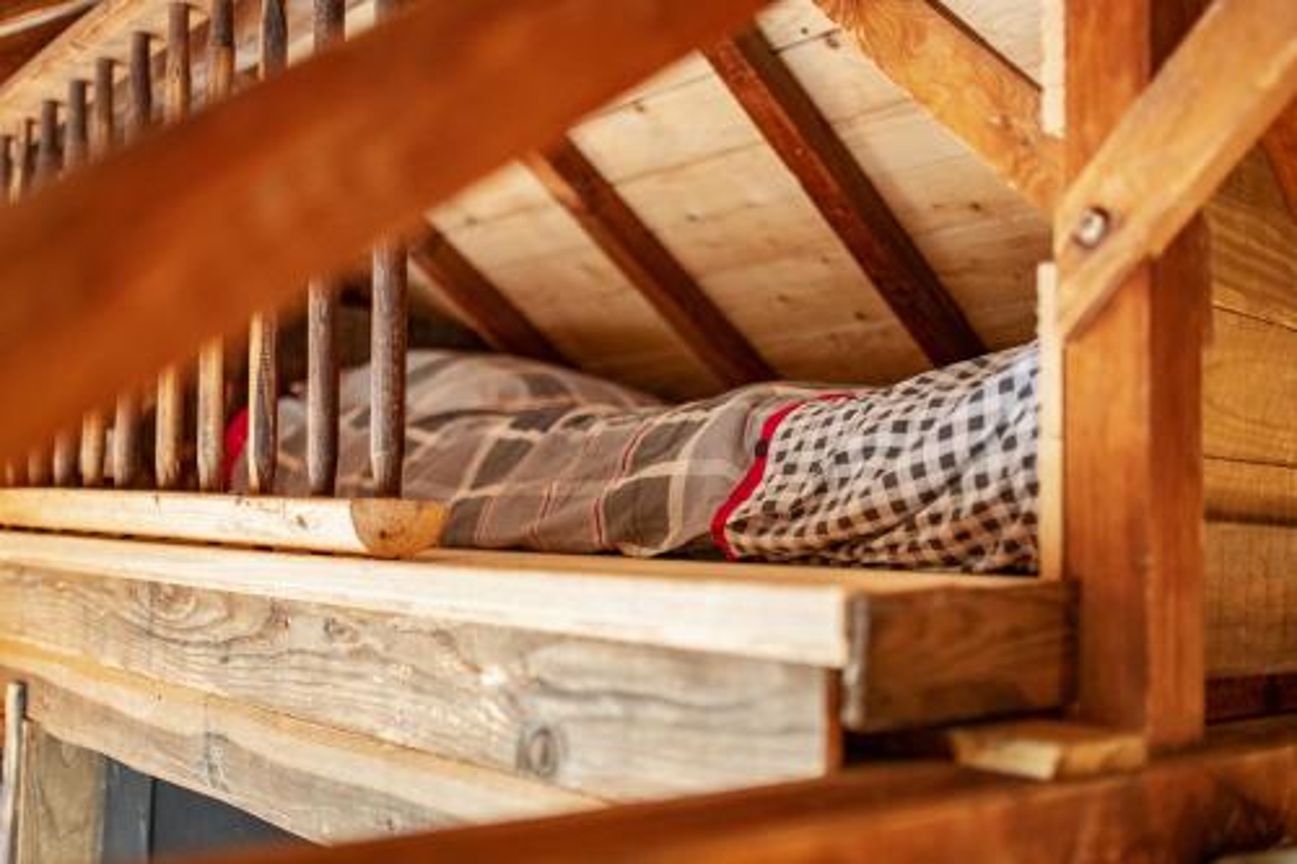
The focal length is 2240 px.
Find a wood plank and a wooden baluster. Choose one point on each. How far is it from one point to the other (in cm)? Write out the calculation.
Wood plank: at (844, 195), depth ≈ 454.9 cm
Wooden baluster: at (133, 403), depth ≈ 423.1 cm
Gap in the image plane ≈ 143.3 cm
Depth gap = 454.9 − 423.1 = 31.8 cm
Total distance = √(gap in the image plane² + depth gap²) = √(143.3² + 31.8²) = 146.8 cm
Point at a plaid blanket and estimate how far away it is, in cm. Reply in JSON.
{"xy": [712, 465], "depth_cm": 373.7}
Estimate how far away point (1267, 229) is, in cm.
334.7
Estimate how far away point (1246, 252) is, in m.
3.31
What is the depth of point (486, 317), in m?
5.90
